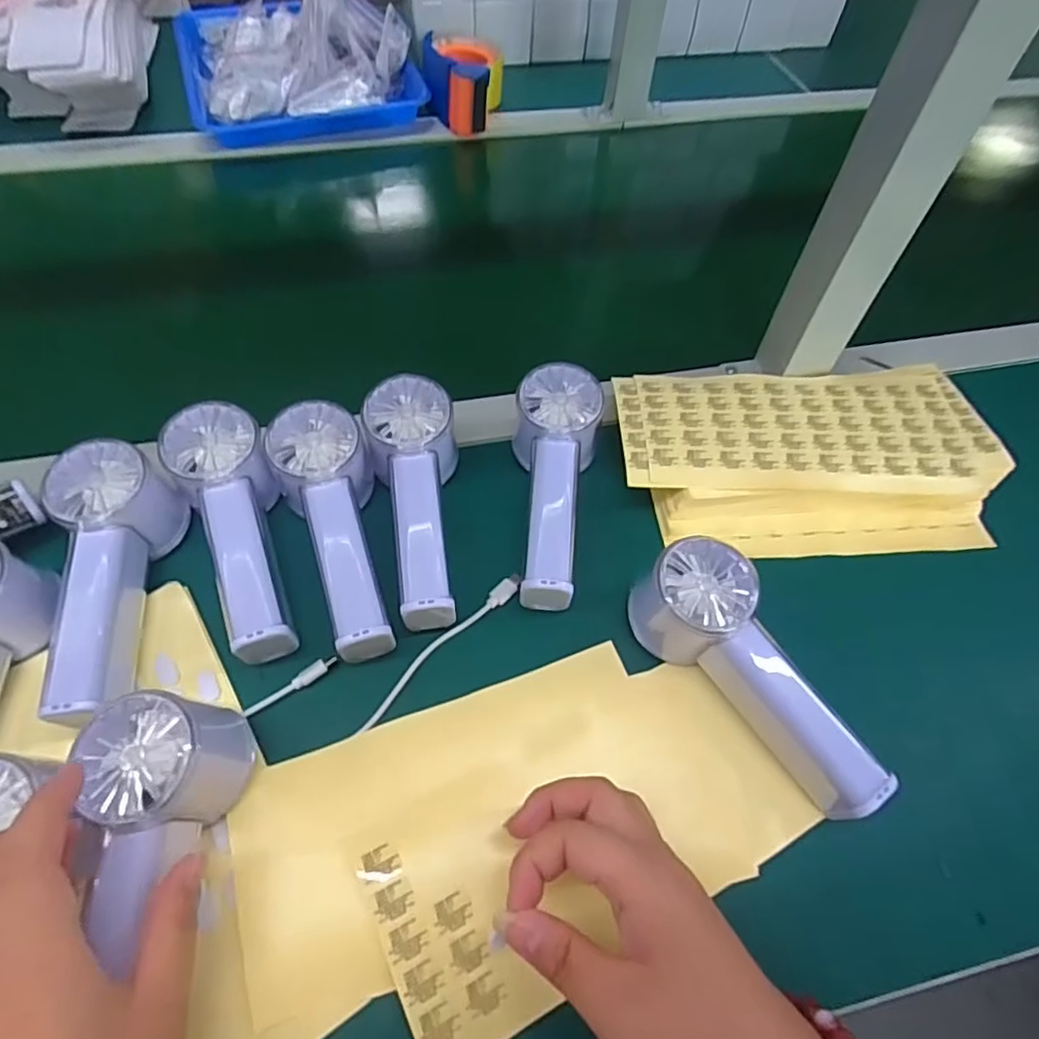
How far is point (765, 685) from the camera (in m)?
0.29
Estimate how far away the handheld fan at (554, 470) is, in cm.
38.6
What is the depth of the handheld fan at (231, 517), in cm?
36.2
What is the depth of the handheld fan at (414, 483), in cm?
37.8
